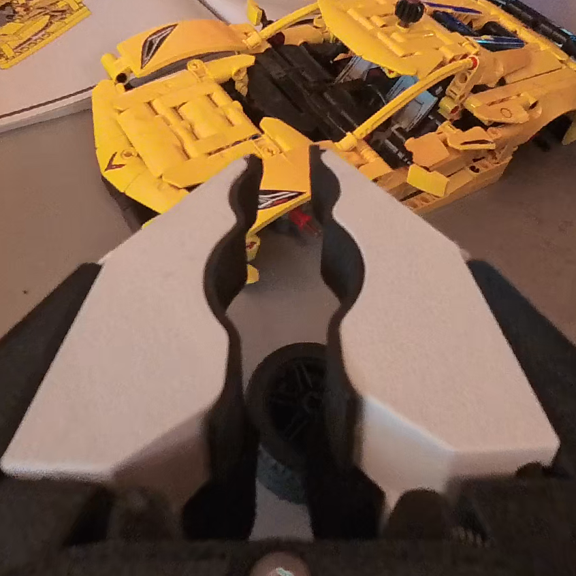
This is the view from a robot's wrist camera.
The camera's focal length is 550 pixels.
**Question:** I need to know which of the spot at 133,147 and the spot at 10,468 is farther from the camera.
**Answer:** spot at 133,147

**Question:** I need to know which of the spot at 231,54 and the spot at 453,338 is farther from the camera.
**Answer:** spot at 231,54

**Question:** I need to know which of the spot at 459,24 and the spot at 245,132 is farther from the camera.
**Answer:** spot at 459,24

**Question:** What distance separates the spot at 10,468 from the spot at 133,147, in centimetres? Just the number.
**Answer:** 17.1

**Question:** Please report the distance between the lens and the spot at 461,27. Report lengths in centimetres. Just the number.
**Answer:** 26.0

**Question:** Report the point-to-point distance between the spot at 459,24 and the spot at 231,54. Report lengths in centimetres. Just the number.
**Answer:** 11.8

